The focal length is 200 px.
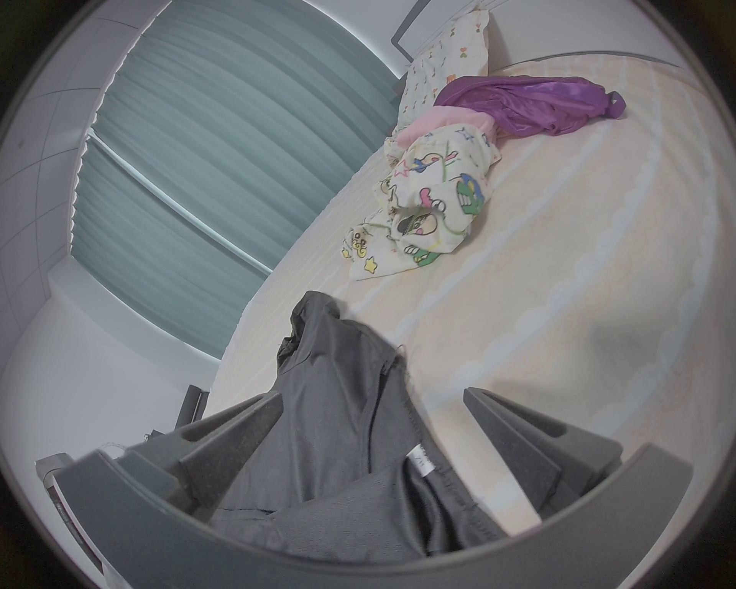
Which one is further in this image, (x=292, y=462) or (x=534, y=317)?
(x=292, y=462)

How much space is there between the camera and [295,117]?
1011 mm

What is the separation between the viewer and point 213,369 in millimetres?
1978

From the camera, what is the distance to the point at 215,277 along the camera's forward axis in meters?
1.521

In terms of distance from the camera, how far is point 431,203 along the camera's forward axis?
0.166 m

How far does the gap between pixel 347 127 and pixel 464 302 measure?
1534 millimetres

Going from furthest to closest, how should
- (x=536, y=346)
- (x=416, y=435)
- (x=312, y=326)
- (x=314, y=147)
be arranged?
(x=314, y=147) → (x=312, y=326) → (x=416, y=435) → (x=536, y=346)

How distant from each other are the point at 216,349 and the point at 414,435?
2.713m

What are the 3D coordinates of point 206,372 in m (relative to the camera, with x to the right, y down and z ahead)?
(-1.934, 0.934, 1.891)

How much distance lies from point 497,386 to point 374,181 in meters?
0.654

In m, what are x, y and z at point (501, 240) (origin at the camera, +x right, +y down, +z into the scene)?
(0.121, -0.049, 0.156)

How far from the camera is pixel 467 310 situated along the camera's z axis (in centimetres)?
14.9

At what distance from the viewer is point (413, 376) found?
152mm

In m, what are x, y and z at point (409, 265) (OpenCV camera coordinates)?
(0.049, -0.034, 0.224)

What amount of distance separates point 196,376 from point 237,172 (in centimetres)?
221.9

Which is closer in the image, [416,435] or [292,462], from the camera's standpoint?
[416,435]

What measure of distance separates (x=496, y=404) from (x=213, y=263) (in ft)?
6.500

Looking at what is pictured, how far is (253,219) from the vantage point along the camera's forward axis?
1.351 m

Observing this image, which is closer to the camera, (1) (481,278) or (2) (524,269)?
(2) (524,269)

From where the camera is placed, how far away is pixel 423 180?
0.586 feet

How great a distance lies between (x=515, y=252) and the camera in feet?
0.459

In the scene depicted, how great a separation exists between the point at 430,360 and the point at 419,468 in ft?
0.262

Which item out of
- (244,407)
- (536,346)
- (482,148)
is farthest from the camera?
(482,148)
